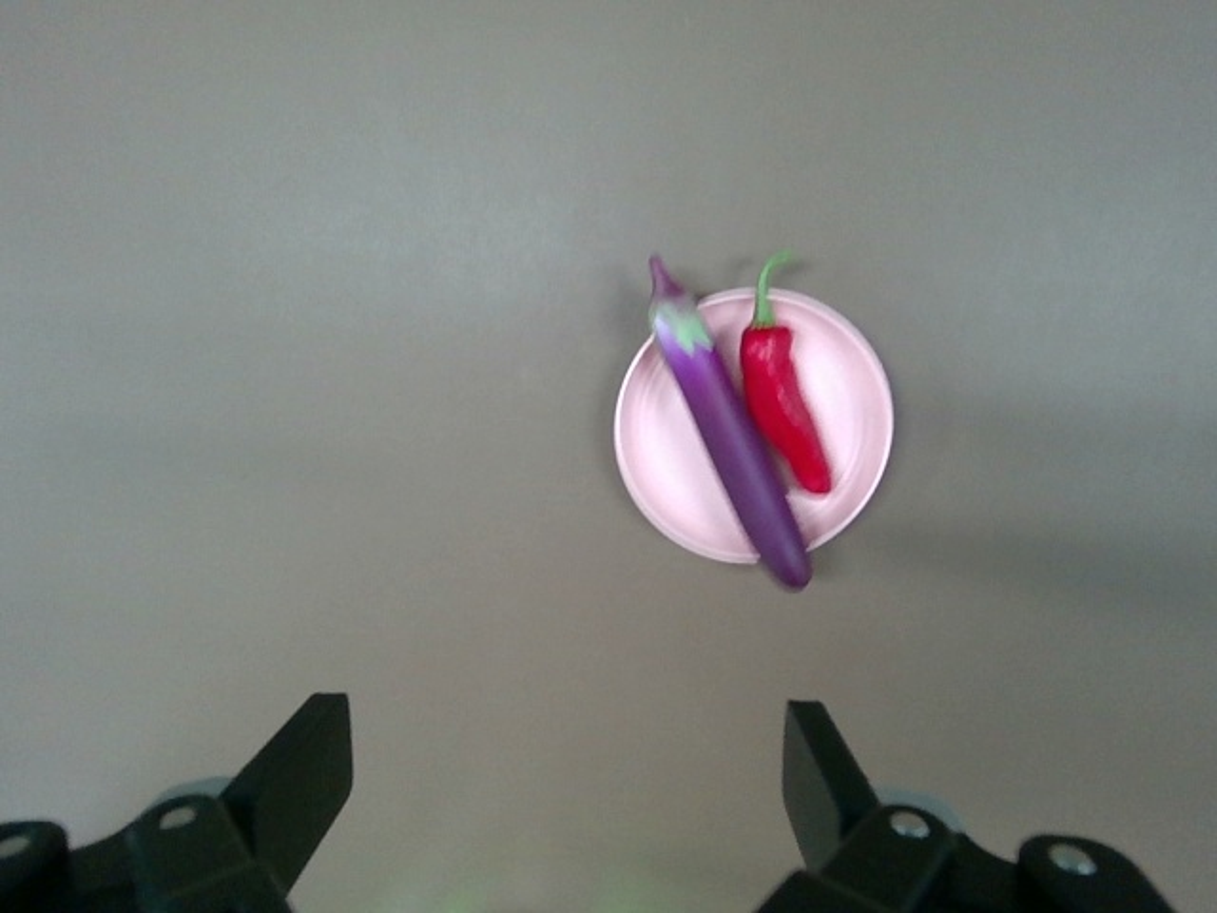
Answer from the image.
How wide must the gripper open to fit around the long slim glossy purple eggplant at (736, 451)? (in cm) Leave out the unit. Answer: 3.4
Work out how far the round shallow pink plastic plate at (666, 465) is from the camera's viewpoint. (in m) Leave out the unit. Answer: 0.569
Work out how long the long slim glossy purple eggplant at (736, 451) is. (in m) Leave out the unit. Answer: 0.254
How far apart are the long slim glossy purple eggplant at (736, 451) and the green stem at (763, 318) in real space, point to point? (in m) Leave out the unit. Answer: 0.094
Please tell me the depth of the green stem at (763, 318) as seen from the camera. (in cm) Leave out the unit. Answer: 51.2
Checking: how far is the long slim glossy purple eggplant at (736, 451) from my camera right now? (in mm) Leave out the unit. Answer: 512
